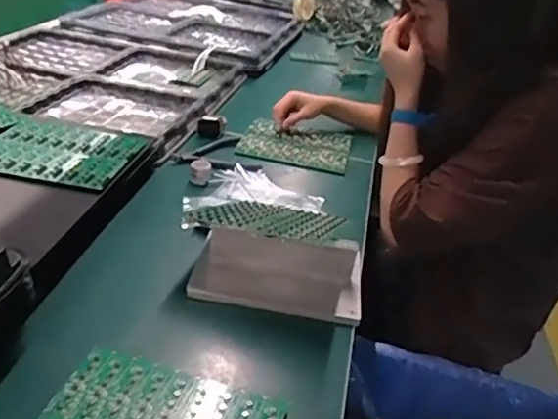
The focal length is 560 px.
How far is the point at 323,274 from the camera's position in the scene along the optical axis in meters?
0.673

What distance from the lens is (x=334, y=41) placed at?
1788 millimetres

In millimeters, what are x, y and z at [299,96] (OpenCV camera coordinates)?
(38, -212, 1049)

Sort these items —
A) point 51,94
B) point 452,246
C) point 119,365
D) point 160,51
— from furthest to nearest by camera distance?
point 160,51
point 51,94
point 452,246
point 119,365

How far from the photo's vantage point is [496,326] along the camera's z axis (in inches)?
35.08

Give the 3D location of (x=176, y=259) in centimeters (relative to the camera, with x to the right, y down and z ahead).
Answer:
(-13.2, 6.5, 71.1)

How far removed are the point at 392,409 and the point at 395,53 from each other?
529 mm

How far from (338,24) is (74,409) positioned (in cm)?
170.0

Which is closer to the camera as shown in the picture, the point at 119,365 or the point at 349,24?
the point at 119,365

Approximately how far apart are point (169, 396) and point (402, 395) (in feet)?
1.479

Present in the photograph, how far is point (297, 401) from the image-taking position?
1.685 feet

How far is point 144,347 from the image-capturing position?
612 millimetres

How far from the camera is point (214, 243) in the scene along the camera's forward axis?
67.9 centimetres

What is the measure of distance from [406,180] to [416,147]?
0.193 ft

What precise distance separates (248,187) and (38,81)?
1.763ft

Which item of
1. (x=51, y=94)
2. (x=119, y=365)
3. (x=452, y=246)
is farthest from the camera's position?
(x=51, y=94)

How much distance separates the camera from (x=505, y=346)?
2.969 ft

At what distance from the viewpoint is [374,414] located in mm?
856

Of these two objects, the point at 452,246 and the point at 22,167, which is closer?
the point at 22,167

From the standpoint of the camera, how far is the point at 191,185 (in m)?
0.861

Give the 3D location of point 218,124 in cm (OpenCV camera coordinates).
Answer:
(-11.2, -15.6, 102.2)

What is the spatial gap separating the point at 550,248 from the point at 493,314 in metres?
0.145
